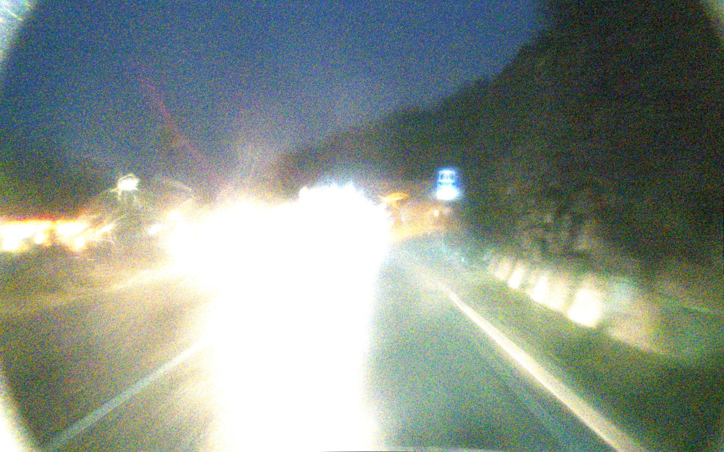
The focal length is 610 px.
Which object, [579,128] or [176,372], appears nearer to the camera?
[176,372]

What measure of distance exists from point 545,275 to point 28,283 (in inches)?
461

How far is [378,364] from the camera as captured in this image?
22.6 feet

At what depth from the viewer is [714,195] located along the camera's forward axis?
6.47 metres

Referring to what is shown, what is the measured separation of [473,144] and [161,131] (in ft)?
40.4

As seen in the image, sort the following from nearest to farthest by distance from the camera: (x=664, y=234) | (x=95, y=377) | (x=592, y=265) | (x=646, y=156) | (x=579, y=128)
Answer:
(x=95, y=377) < (x=664, y=234) < (x=646, y=156) < (x=592, y=265) < (x=579, y=128)

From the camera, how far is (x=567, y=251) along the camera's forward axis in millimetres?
10881

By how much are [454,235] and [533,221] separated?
39.3 ft

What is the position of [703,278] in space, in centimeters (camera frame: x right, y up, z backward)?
(341, -55, -617)

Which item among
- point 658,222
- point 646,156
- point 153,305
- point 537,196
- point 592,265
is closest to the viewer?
point 658,222

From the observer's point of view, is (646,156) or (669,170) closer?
(669,170)

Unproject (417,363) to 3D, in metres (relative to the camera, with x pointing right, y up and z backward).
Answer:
(0.56, -1.51, -6.83)

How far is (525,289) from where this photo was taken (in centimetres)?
1252

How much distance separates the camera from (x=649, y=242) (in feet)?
24.8

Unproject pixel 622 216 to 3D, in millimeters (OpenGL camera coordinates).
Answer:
(3597, 81, -8598)

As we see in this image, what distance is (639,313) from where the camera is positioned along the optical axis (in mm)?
7172

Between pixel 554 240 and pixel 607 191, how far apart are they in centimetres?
186

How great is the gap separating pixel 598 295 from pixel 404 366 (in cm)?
344

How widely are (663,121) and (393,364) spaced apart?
477 centimetres

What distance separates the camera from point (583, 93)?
14407 millimetres

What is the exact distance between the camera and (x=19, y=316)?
949 centimetres

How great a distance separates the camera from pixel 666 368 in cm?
595

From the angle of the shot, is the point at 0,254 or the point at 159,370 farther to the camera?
the point at 0,254
